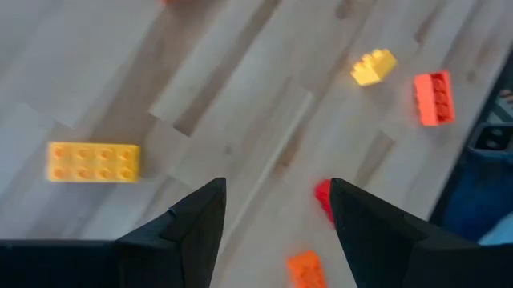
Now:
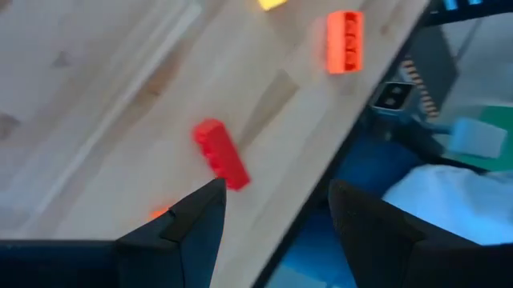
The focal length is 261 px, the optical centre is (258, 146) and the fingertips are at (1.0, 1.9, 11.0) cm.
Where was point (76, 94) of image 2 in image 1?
[236, 172]
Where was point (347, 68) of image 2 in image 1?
[440, 119]
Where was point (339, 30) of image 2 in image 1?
[427, 88]
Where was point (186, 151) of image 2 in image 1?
[309, 207]
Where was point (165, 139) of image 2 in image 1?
[294, 199]
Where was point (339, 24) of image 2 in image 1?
[426, 83]
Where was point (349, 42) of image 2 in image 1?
[439, 97]
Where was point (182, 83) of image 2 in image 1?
[303, 154]
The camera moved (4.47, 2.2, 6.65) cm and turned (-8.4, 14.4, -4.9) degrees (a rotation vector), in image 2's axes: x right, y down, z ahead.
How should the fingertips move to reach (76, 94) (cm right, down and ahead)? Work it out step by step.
Match in image 1: (236, 172)
Lens distortion: small
Corrected for the turn = (236, 172) rotated by (8.4, -14.4, 4.9) degrees = (167, 129)
Parallax in x = 167 - 76 = 91 px
Pixels from centre = 167 - 258 = -91 px
Depth = (focal length · move right - pixels from centre · move ahead) / parallax = (261 · 4.47 - (-91) · 6.65) / 91 = (1166.67 - (-605.15)) / 91 = 1771.82 / 91 = 19.5 cm
Right of the camera ≈ -13.8 cm
Down from the camera ≈ -3.9 cm
From the fingertips = (right, down, depth) - fingertips = (-13.8, -3.9, 19.5) - (1.0, 1.9, 11.0) = (-14.8, -5.8, 8.5) cm
Between the fingers? no
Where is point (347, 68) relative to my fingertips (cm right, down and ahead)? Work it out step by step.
Match in image 1: (440, 119)
Lens distortion: small
Corrected for the turn = (440, 119) rotated by (8.4, -14.4, 4.9) degrees = (361, 97)
Parallax in y = 97 - 68 = 29 px
Pixels from centre = 97 - 146 = -49 px
Depth = (focal length · move down - pixels from centre · move ahead) / parallax = (261 · 2.2 - (-49) · 6.65) / 29 = (574.2 - (-325.85)) / 29 = 900.05 / 29 = 31.0 cm
Right of the camera ≈ 10.7 cm
Down from the camera ≈ -9.4 cm
From the fingertips = (right, down, depth) - fingertips = (10.7, -9.4, 31.0) - (1.0, 1.9, 11.0) = (9.7, -11.3, 20.0) cm
Between the fingers? no
